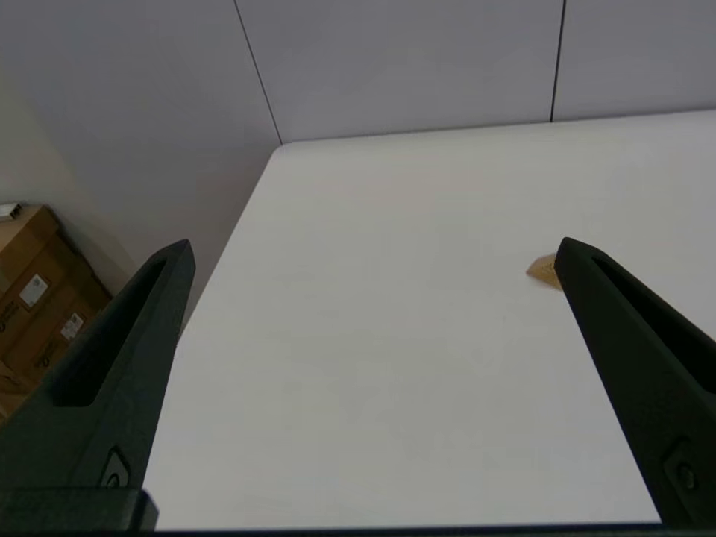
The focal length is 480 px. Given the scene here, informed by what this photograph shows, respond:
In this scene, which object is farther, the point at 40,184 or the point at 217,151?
the point at 40,184

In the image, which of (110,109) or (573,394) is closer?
(573,394)

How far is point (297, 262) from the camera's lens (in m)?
0.56

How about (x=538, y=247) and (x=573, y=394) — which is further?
(x=538, y=247)

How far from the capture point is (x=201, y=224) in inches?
36.83

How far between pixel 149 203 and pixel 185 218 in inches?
2.83

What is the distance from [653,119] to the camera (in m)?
0.62

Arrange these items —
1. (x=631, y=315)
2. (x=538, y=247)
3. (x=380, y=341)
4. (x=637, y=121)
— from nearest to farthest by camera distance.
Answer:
1. (x=631, y=315)
2. (x=380, y=341)
3. (x=538, y=247)
4. (x=637, y=121)

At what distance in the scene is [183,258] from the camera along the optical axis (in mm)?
112

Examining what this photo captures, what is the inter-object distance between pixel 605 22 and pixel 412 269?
0.37 meters

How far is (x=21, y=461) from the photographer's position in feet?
0.20

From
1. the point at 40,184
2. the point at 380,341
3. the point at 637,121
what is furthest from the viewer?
the point at 40,184

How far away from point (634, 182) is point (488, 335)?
0.27 metres

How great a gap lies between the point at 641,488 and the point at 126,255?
107.7cm

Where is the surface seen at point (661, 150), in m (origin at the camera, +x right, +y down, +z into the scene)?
(0.357, -0.139, 0.572)

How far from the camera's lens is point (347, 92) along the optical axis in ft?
2.22

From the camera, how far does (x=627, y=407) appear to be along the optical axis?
95 mm

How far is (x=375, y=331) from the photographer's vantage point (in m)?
0.47

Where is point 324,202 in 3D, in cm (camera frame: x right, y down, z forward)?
(-4.4, -8.6, 62.6)

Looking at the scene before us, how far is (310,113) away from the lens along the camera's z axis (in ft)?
2.33

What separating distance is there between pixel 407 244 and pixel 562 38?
12.33 inches

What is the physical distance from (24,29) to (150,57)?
0.18 metres

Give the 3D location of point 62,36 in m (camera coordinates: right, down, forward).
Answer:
(-0.425, -0.334, 0.678)
